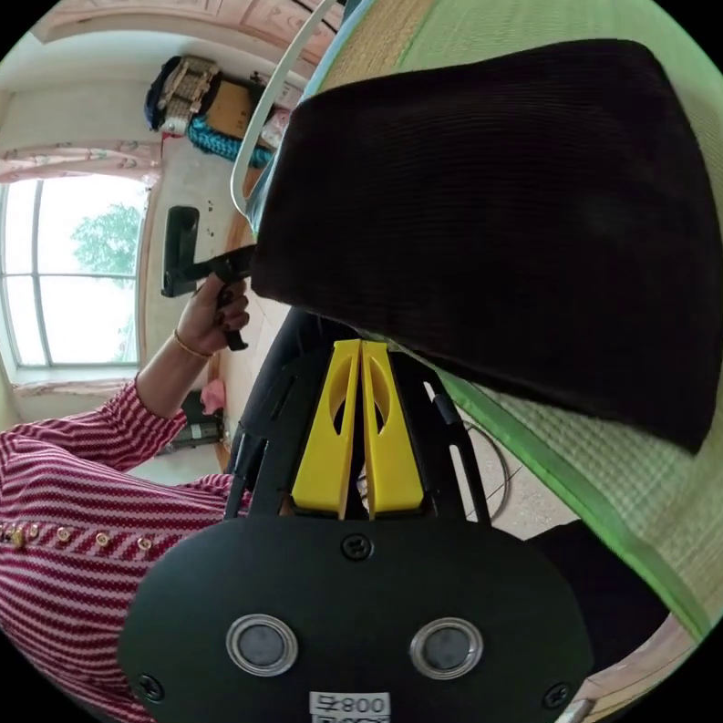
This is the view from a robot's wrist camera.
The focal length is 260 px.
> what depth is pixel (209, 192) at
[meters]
about 2.370 m
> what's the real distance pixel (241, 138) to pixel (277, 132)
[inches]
about 16.1 in
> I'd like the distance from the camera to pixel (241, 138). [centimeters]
about 165.8 cm
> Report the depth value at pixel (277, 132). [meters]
about 1.595 m
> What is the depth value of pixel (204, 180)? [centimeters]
about 224.5 cm
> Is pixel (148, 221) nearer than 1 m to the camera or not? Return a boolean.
false
